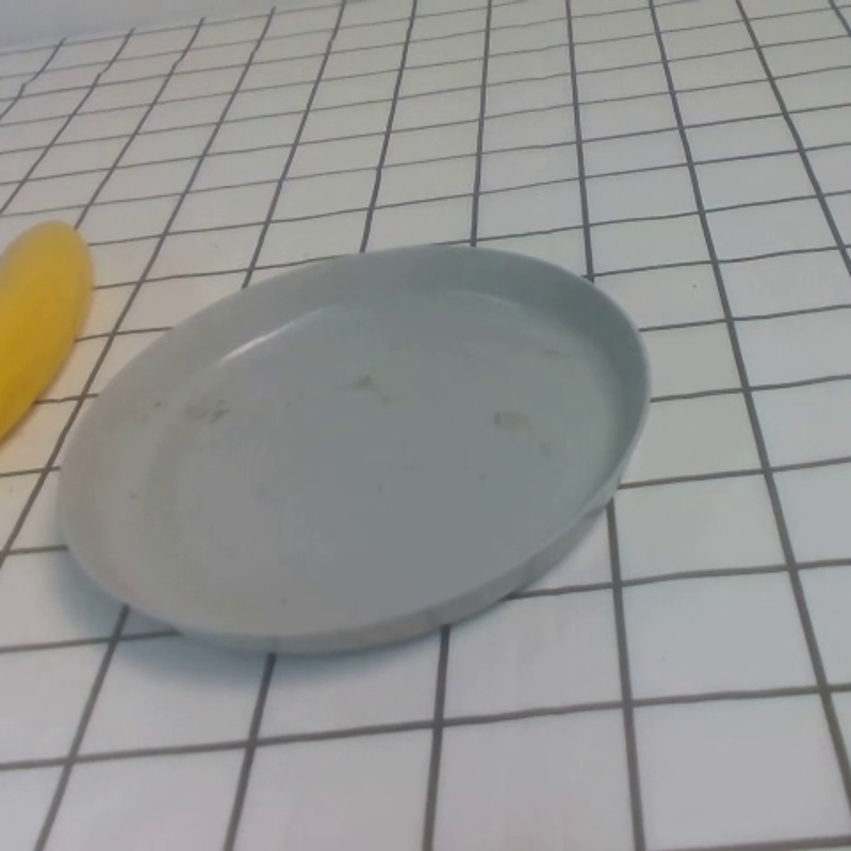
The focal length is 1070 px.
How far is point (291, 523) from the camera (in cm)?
33.8
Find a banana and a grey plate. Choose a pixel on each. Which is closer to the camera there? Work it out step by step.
Banana: pixel (43, 275), depth ≈ 43.1 cm
Grey plate: pixel (367, 444), depth ≈ 36.1 cm
Depths: 36.1 < 43.1
Closer to the camera: grey plate
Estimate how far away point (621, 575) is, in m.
0.30
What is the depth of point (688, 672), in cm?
27.7
